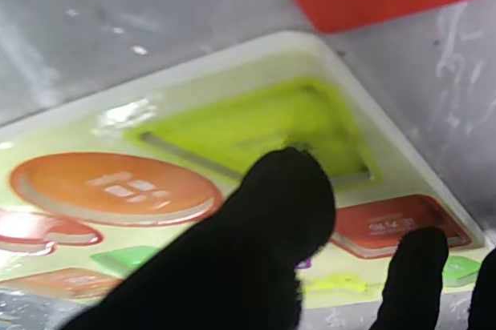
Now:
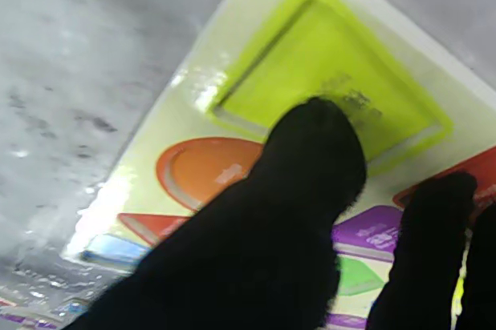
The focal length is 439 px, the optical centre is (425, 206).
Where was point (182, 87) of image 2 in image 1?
moved
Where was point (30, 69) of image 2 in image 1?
out of view
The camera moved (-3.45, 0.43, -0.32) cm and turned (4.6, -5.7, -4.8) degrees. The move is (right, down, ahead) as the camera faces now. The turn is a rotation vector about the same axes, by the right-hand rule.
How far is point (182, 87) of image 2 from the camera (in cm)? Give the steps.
Match in image 1: it moved, so can't triangulate
Depth: about 10.4 cm
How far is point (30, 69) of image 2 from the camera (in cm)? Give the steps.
Match in image 1: out of view, so can't triangulate
Depth: about 10.5 cm
